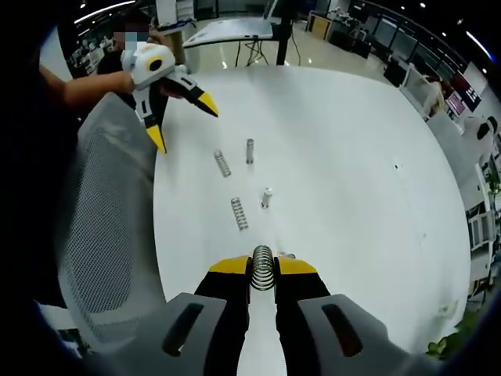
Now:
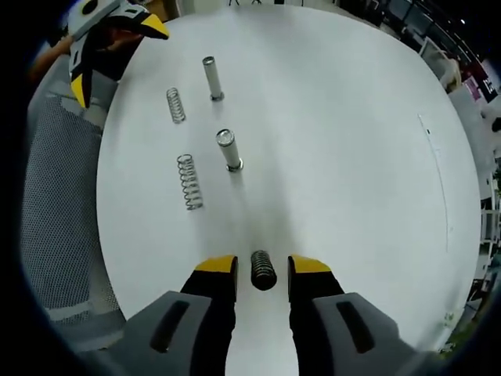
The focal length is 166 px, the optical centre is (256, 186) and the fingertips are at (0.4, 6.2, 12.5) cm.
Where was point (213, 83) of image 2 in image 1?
[248, 152]
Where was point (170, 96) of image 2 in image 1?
[217, 155]
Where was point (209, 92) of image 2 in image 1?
[245, 157]
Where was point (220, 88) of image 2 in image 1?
[252, 155]
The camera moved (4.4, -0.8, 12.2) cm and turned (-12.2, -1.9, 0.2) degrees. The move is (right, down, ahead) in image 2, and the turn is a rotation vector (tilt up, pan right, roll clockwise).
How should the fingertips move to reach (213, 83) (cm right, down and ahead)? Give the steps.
Same point in image 1: (248, 152)
Lens distortion: too large to triangulate
Depth ≈ 14.7 cm
Right of the camera ≈ -4.6 cm
Down from the camera ≈ -10.9 cm
From the fingertips = (right, down, depth) − fingertips = (-4.6, -10.9, 14.7) − (0.4, 6.2, 12.5) = (-5.0, -17.1, 2.2) cm
Would closing now pinch that exact spot? no
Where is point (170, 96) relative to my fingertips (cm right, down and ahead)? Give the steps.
Same point in image 1: (217, 155)
Lens distortion: too large to triangulate
Depth ≈ 17.5 cm
Right of the camera ≈ -11.4 cm
Down from the camera ≈ -11.8 cm
From the fingertips = (right, down, depth) − fingertips = (-11.4, -11.8, 17.5) − (0.4, 6.2, 12.5) = (-11.8, -18.0, 5.0) cm
Would closing now pinch that exact spot? no
